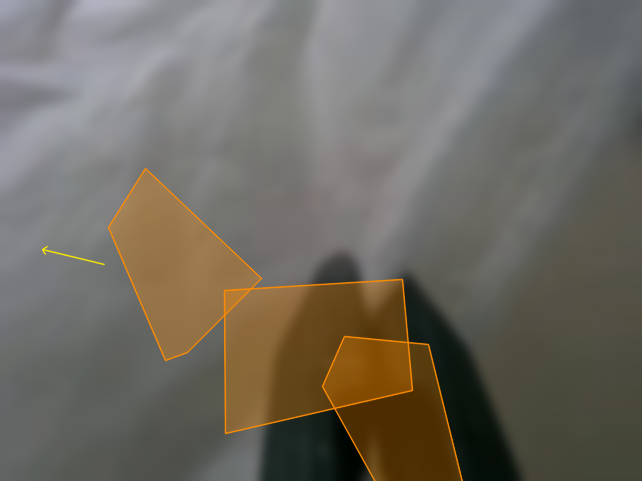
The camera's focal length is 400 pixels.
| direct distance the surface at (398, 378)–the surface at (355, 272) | 2.3 cm |
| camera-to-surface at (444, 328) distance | 7.1 cm |
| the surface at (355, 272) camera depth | 7.7 cm |
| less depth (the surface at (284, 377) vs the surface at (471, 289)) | the surface at (284, 377) |
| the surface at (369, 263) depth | 7.8 cm |
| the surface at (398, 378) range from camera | 6.1 cm |
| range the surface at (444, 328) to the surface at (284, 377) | 3.0 cm |
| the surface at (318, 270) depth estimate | 7.7 cm |
